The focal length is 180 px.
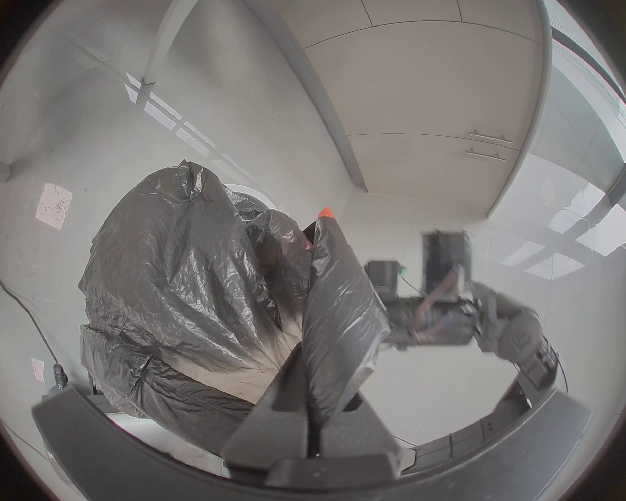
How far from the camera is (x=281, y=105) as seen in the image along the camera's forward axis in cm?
49.6

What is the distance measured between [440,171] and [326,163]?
19.99 inches

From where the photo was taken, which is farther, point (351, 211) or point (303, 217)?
point (351, 211)

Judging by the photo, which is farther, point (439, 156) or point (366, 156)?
point (366, 156)

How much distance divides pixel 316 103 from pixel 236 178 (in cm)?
49.9

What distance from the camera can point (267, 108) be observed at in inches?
18.12

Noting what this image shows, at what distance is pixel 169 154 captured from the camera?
0.30 metres

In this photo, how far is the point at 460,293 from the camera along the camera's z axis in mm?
134

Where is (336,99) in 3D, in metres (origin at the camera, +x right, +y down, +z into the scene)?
(0.088, -0.548, 0.519)

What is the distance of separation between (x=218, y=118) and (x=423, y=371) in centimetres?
114.1

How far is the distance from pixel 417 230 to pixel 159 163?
1.00 meters

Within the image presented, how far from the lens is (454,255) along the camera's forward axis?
0.453ft

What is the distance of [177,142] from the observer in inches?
11.93

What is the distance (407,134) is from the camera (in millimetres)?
532

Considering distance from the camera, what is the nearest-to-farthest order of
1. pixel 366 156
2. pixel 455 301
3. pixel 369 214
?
pixel 455 301 → pixel 366 156 → pixel 369 214

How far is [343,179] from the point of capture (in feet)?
3.12

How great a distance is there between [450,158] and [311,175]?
567 millimetres

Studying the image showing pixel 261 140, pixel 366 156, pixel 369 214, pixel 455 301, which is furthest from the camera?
pixel 369 214

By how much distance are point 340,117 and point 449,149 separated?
430mm

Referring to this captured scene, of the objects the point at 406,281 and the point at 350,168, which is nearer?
the point at 406,281

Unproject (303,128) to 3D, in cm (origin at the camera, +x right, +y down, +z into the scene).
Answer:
(-3.6, -48.0, 60.8)

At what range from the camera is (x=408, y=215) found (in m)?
0.84

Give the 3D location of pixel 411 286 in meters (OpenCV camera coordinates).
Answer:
(0.439, 0.159, 0.719)
